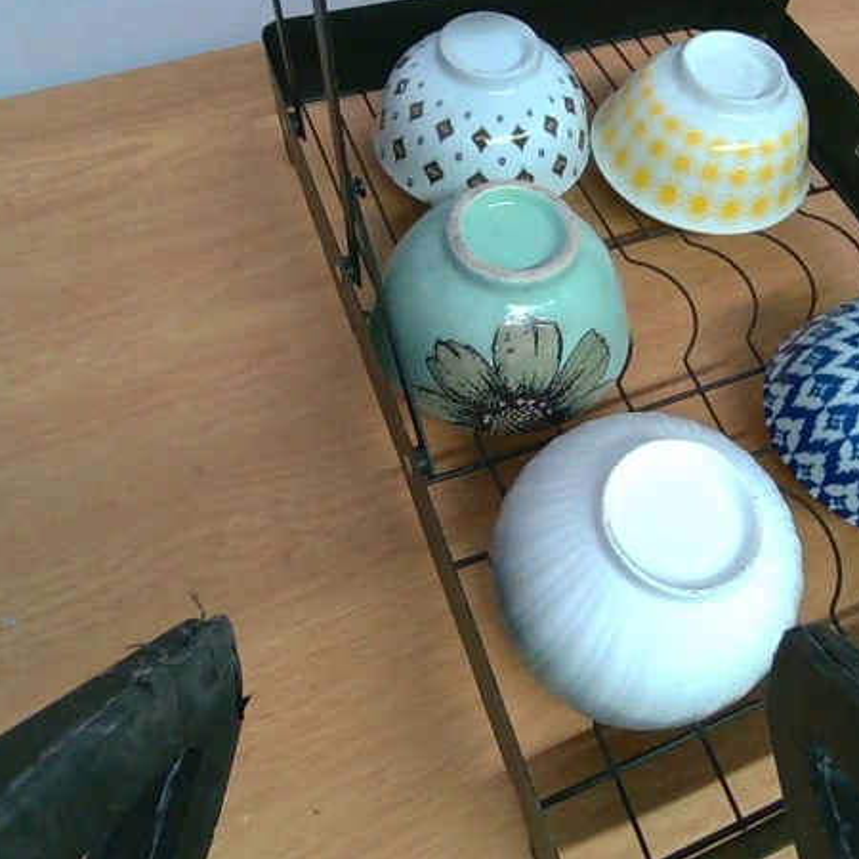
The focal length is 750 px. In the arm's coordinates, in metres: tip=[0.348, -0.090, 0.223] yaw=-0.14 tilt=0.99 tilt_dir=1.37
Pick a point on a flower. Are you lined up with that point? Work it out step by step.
Flower: at (518, 394)
Going straight down, the gripper lands at: (453, 779)
Offset right in the image ~ 0.020 m
Offset up in the image ~ 0.138 m
Image right, in the arm's axes = (cos(yaw), sin(yaw)) = (cos(-0.14), sin(-0.14)) = (0.990, -0.140)
Image up, in the arm's axes = (-sin(yaw), cos(yaw)) = (0.140, 0.990)
Move = offset right * image right + offset up * image up = 0.020 * (0.990, -0.140) + 0.138 * (0.140, 0.990) = (0.039, 0.134) m
Target = tip + move = (0.348, -0.090) + (0.039, 0.134) = (0.387, 0.044) m
Length of the move = sqrt(0.039**2 + 0.134**2) = 0.140 m
Lined up (within 0.02 m)? 0.140 >= 0.02, so no
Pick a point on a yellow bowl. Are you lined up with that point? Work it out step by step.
Yellow bowl: at (701, 138)
Going straight down, the gripper lands at: (453, 779)
Offset right in the image ~ 0.107 m
Offset up in the image ~ 0.276 m
Image right, in the arm's axes = (cos(yaw), sin(yaw)) = (cos(-0.14), sin(-0.14)) = (0.990, -0.140)
Image up, in the arm's axes = (-sin(yaw), cos(yaw)) = (0.140, 0.990)
Move = offset right * image right + offset up * image up = 0.107 * (0.990, -0.140) + 0.276 * (0.140, 0.990) = (0.145, 0.258) m
Target = tip + move = (0.348, -0.090) + (0.145, 0.258) = (0.493, 0.168) m
Length of the move = sqrt(0.145**2 + 0.258**2) = 0.296 m
Lined up (within 0.02 m)? 0.296 >= 0.02, so no
